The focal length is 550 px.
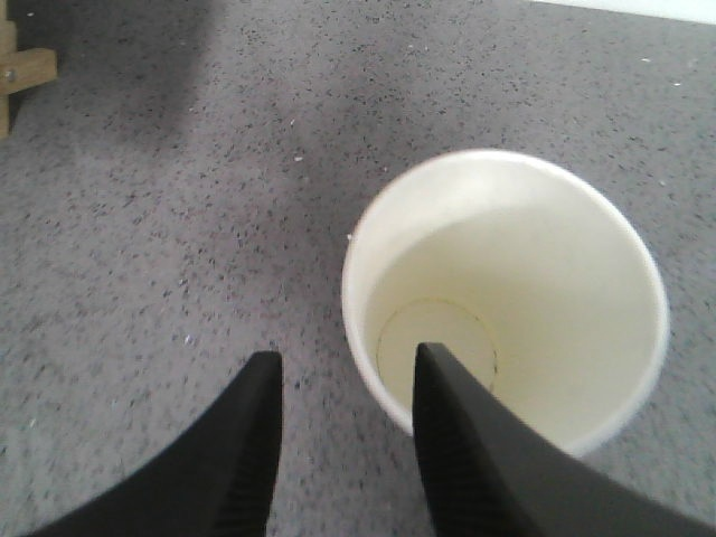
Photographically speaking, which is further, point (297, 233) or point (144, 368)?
point (297, 233)

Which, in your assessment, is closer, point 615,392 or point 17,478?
point 615,392

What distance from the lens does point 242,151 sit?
326 millimetres

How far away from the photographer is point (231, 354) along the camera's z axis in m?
0.279

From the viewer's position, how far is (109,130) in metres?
0.327

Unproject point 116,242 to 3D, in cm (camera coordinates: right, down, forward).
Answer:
(-12.0, -0.2, 29.9)

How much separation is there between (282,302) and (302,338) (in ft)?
0.072

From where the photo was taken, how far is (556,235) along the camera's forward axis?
0.182 metres

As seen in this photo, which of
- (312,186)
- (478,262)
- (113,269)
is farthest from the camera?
(312,186)

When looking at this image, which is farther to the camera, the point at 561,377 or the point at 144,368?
the point at 144,368

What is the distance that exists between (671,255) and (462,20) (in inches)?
7.49

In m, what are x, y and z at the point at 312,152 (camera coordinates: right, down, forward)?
(-0.017, -0.055, 0.325)

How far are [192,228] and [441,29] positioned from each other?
20.2 centimetres

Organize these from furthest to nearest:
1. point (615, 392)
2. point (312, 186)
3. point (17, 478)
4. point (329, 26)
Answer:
point (329, 26), point (312, 186), point (17, 478), point (615, 392)

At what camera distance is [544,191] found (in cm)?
17.5

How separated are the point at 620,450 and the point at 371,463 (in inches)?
4.63

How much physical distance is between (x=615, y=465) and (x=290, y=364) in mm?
161

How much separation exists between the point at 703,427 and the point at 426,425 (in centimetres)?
22.8

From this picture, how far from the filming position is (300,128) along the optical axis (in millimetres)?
332

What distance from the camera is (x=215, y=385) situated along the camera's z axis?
0.272 metres

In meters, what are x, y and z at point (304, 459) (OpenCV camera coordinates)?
(-0.017, 0.101, 0.263)

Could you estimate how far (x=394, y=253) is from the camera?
0.213 meters

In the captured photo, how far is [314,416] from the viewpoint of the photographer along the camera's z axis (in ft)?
0.885
